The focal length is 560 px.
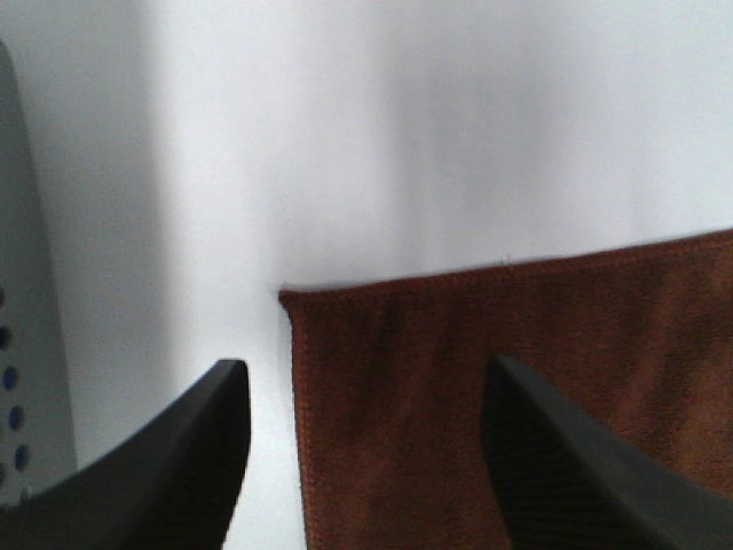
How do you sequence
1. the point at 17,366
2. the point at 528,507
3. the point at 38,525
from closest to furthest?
the point at 38,525
the point at 528,507
the point at 17,366

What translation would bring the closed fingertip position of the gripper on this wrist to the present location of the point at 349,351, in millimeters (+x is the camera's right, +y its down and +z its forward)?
(-5, 0, 57)

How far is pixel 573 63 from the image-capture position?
173mm

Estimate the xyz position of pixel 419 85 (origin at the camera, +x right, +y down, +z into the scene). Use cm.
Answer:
(1.7, -5.0, 17.4)

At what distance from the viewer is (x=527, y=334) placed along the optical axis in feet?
0.582

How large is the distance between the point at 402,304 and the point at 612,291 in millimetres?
65

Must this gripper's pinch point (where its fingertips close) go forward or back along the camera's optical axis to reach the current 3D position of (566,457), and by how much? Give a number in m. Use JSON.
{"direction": "back", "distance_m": 0.040}

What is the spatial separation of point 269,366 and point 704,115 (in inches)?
6.11

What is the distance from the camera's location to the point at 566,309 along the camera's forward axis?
177 mm

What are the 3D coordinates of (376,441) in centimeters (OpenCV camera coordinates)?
(0.4, 6.1, 18.1)

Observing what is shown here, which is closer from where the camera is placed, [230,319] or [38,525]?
[38,525]

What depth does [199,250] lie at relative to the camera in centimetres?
17.9

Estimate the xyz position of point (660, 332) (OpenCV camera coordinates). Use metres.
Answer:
(0.092, 0.026, 0.178)

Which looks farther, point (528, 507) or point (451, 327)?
point (451, 327)

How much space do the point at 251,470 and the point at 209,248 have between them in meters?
0.073

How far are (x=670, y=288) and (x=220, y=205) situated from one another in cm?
14.2

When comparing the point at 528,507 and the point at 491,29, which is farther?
the point at 491,29

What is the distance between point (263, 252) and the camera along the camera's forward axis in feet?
0.585

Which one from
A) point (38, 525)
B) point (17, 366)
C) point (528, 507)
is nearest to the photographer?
point (38, 525)

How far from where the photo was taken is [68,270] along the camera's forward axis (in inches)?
7.00

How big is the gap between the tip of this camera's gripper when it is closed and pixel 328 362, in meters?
0.058

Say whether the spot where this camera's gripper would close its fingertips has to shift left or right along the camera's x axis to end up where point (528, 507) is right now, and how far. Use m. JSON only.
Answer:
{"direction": "right", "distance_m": 0.028}

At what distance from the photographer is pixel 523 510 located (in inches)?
3.87

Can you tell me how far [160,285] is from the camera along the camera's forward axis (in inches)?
7.07

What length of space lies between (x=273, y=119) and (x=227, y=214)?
3.3cm

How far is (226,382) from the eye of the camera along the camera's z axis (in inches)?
4.04

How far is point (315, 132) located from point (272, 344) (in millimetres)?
68
